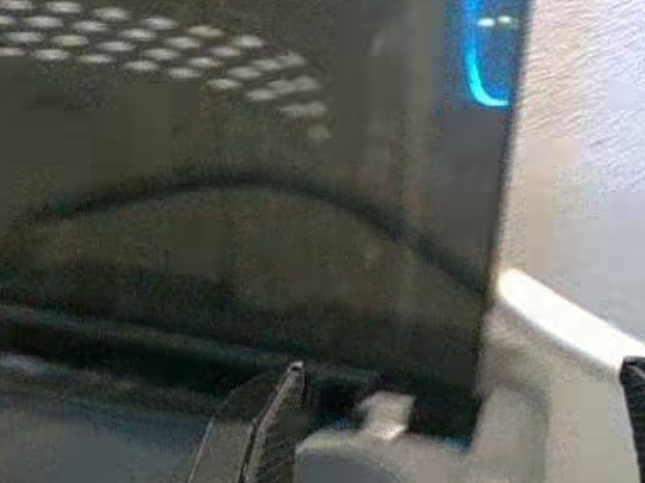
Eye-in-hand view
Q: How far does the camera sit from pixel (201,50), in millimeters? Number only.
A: 287
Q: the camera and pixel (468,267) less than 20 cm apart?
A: no
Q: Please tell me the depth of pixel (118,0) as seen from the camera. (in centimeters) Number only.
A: 29.4
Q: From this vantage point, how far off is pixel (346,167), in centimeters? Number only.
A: 27.4
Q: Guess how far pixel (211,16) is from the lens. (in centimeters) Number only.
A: 28.2
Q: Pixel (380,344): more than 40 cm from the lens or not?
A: no
